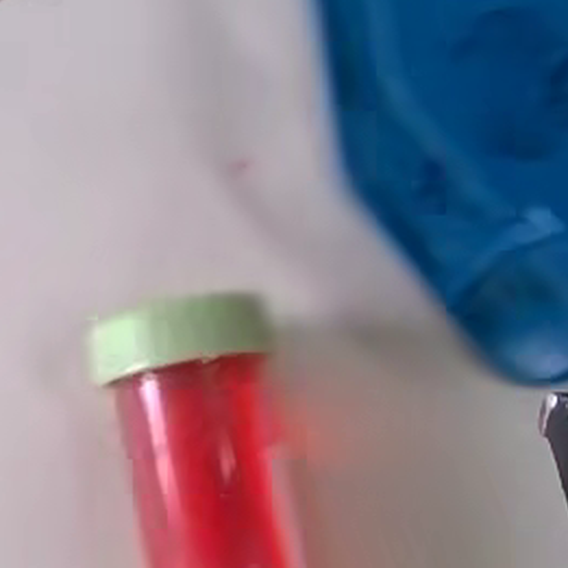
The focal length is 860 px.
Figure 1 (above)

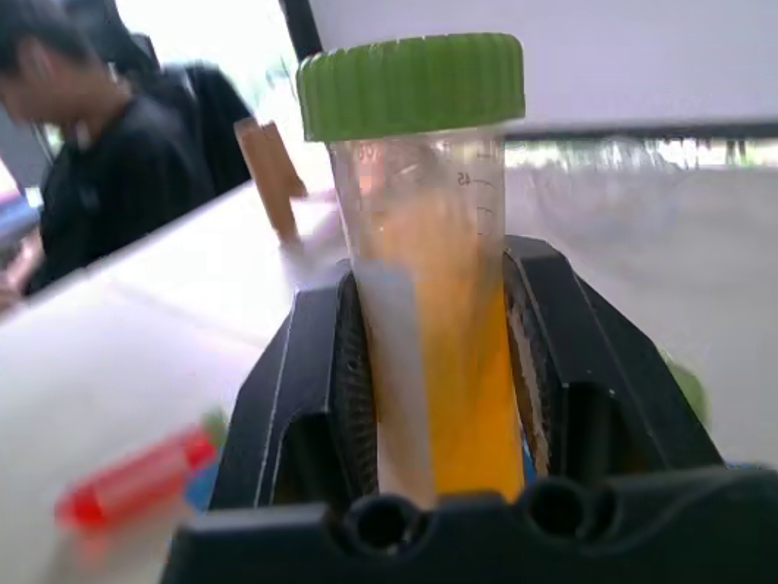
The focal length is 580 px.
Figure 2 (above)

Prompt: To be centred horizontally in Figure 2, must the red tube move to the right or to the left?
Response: Right.

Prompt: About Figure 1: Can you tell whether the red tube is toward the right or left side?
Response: Left.

